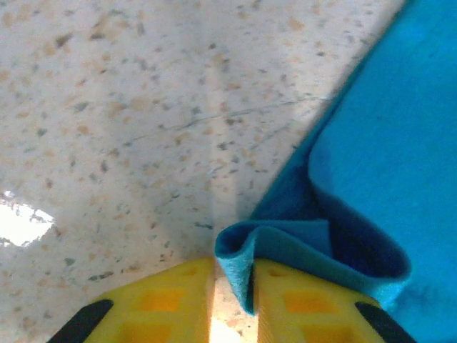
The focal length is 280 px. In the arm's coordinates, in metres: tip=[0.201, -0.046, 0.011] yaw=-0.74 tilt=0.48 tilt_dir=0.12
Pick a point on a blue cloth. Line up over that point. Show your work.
Blue cloth: pixel (354, 234)
Going straight down, the gripper lands at: (232, 273)
Gap right in the picture: about 0.035 m
Gap up in the picture: about 0.015 m
Picture right, in the arm's axes = (cos(yaw), sin(yaw)) = (cos(-0.74), sin(-0.74)) = (0.738, -0.674)
Picture up, in the arm's axes = (-sin(yaw), cos(yaw)) = (0.674, 0.738)
Move = gap right * picture right + gap up * picture up = 0.035 * (0.738, -0.674) + 0.015 * (0.674, 0.738) = (0.036, -0.013) m
Target = tip + move = (0.201, -0.046) + (0.036, -0.013) = (0.237, -0.059) m
Length of the move = sqrt(0.036^2 + (-0.013)^2) = 0.038 m
Lined up before the move (within 0.02 m)? 0.038 >= 0.02, so no
